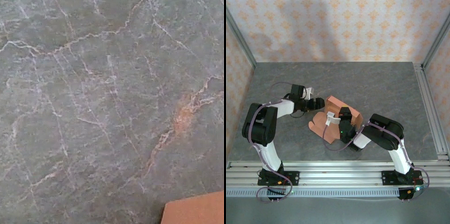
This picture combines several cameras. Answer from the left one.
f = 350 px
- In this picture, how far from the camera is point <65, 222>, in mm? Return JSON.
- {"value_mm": 119}
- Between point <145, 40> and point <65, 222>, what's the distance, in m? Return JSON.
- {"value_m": 0.083}
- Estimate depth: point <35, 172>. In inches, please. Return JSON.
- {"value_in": 4.5}
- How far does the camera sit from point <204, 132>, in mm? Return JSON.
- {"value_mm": 170}
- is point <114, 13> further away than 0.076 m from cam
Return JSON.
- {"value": true}
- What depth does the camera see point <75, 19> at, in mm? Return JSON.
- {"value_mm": 134}
